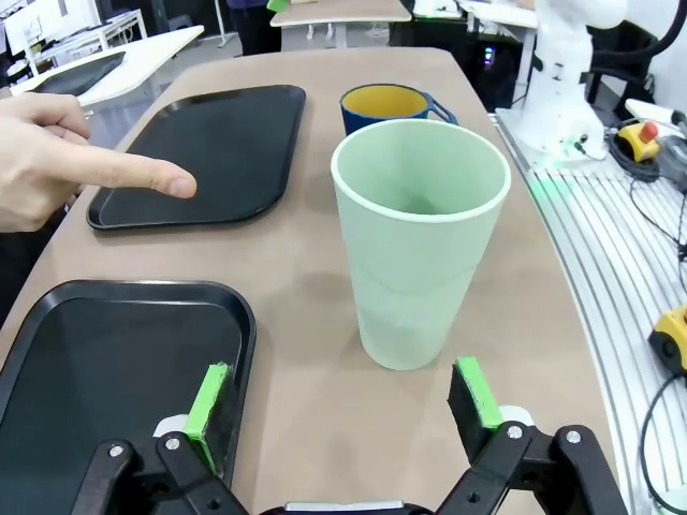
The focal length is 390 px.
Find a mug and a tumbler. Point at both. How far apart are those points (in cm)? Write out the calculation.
Mug: pixel (390, 104), depth ≈ 35.1 cm
Tumbler: pixel (419, 241), depth ≈ 16.1 cm
Difference in the image plane ≈ 14.5 cm
Depth difference = 35.1 - 16.1 = 19.0 cm
Straight-line distance = sqrt(difference in the image plane^2 + depth difference^2) = sqrt(14.5^2 + 19.0^2) = 23.9 cm
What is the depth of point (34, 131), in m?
0.155
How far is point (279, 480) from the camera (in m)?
0.230
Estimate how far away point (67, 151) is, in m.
0.160
